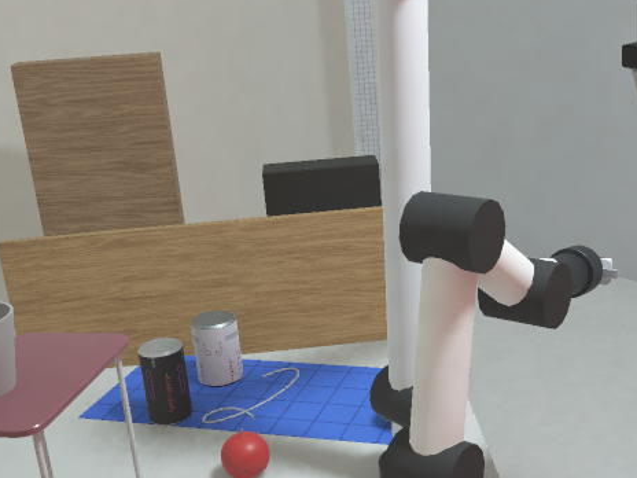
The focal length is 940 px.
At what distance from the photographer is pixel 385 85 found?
106.9cm

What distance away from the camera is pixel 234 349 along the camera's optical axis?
155.0 cm

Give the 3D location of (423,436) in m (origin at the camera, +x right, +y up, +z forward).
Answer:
(0.105, -0.197, 0.927)

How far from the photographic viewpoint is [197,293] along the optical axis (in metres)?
1.970

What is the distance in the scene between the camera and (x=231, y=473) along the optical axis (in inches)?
49.64

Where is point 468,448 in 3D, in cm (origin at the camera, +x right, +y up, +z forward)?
(15.0, -21.0, 92.4)

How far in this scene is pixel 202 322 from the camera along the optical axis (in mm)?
1543

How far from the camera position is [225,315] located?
1562 millimetres

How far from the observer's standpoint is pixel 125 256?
76.42 inches

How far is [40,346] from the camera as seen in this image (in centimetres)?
108.2

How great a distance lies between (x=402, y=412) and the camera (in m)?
1.156

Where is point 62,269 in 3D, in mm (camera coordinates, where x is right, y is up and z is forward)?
(-514, -64, 1945)
